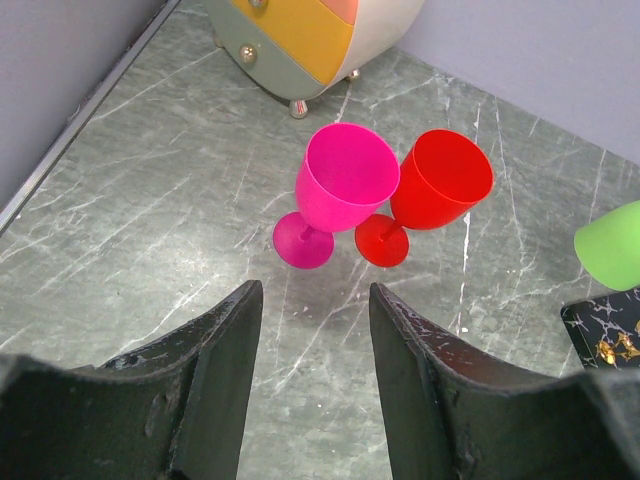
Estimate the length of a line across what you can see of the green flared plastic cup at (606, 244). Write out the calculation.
True span ≈ 7.8 cm
Edge pixels: (606, 214), (606, 286)
Span in pixels = 286 - 214 = 72 px
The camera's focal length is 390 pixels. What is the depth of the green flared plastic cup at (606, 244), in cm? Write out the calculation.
Distance = focal length · true span / span in pixels = 390 · 7.8 / 72 = 42.2 cm
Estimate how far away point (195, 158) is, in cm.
47.4
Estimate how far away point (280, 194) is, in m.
0.489
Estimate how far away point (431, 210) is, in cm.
36.8
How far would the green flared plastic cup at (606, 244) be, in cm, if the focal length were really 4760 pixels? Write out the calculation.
Distance = focal length · true span / span in pixels = 4760 · 7.8 / 72 = 515.7 cm
